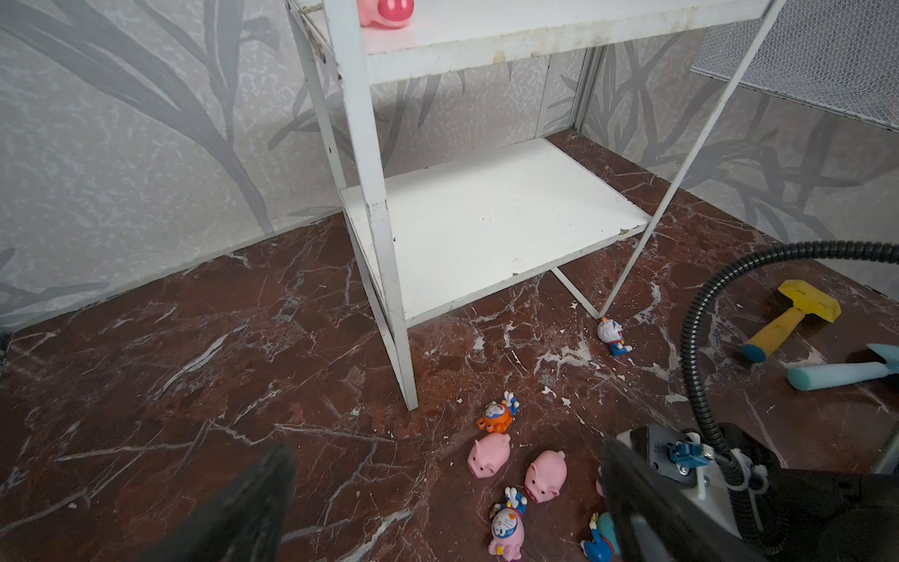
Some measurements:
To retreat from the white-blue figurine at (614, 335), should a gripper at the image's centre head right or left in the picture?
[A] right
[B] left
Answer:
[B]
As the wrist camera sees it, which direction, right or left, brings the gripper toward contact with the orange figurine at (497, 417)?
[A] left
[B] right
Answer:
[B]
